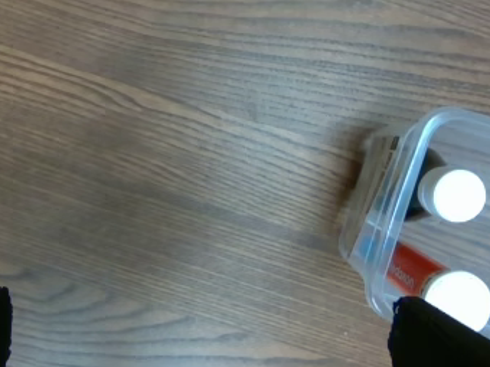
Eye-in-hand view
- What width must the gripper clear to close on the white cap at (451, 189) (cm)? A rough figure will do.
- Roughly 4 centimeters
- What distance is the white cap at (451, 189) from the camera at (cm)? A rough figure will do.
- Roughly 26 centimeters
